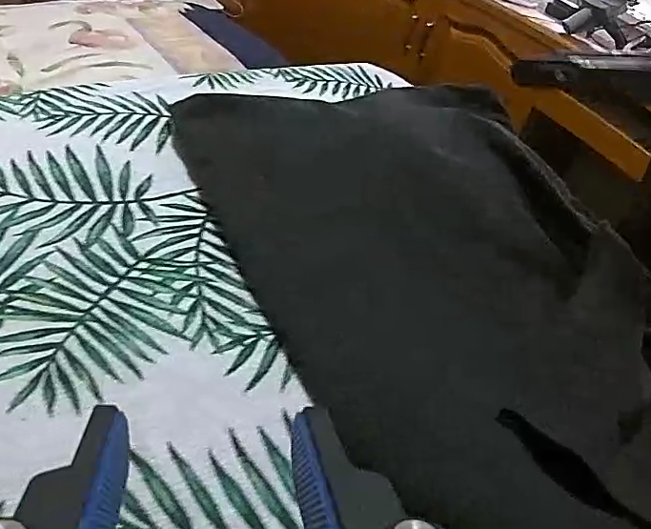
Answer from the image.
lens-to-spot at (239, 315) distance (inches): 10
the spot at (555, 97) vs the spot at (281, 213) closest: spot at (281, 213)
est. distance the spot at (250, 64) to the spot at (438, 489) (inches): 44
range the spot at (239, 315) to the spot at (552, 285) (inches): 7
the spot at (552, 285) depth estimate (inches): 12
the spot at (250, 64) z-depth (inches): 47
